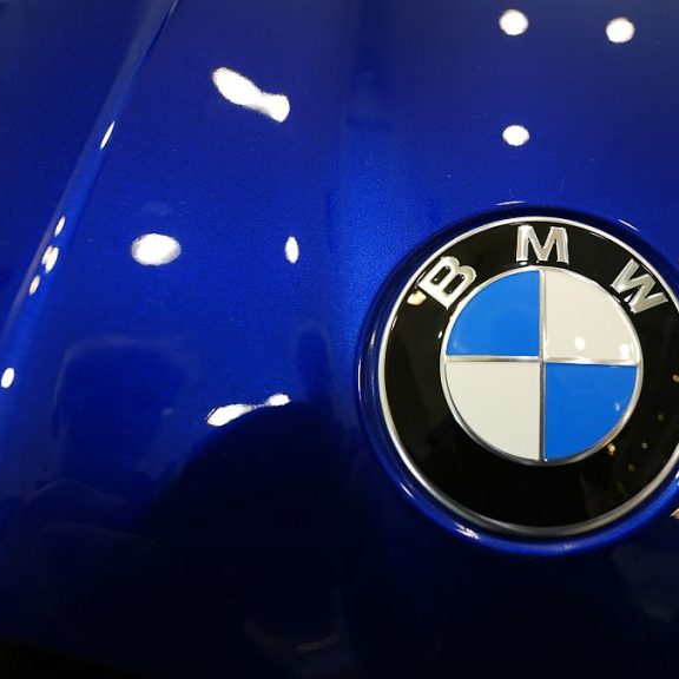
Between the silver outer rim at pixel (518, 527) and the chrome border of emblem at pixel (470, 278), what's the distance (inches)? Format: JSON
=> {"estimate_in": 2.5}
How far off is the spot at (196, 193) from whoever took this picture (inches)? Format: JSON
=> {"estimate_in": 12.4}
Tell me the distance from the viewpoint to the black ring of emblem at pixel (514, 480). Answer in inches. Format: JSON
=> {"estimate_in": 11.7}
